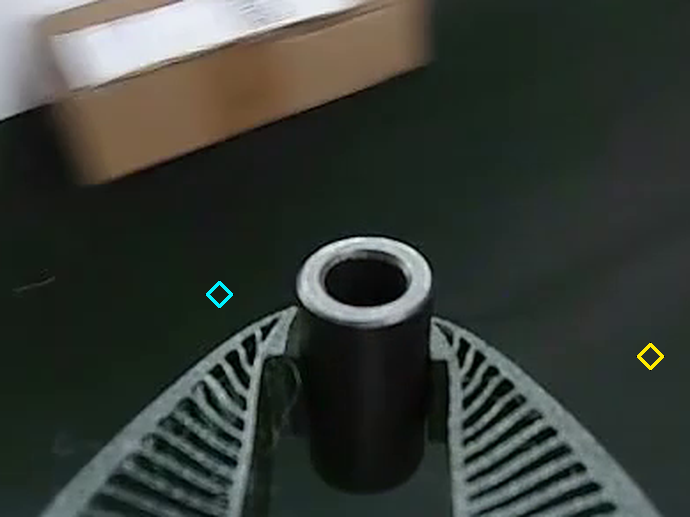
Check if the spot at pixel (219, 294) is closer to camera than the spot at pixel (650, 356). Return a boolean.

False

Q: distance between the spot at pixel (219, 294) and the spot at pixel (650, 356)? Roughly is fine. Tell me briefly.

About 17 cm, straight-line.

